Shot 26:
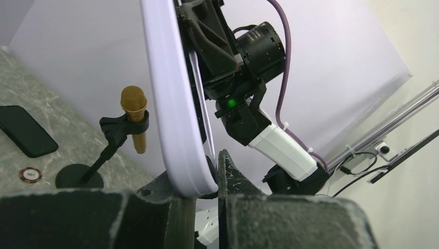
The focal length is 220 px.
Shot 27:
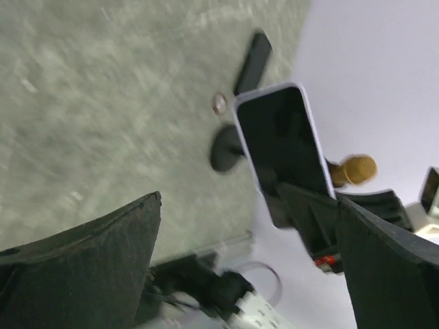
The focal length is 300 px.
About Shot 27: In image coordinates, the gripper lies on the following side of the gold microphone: left.
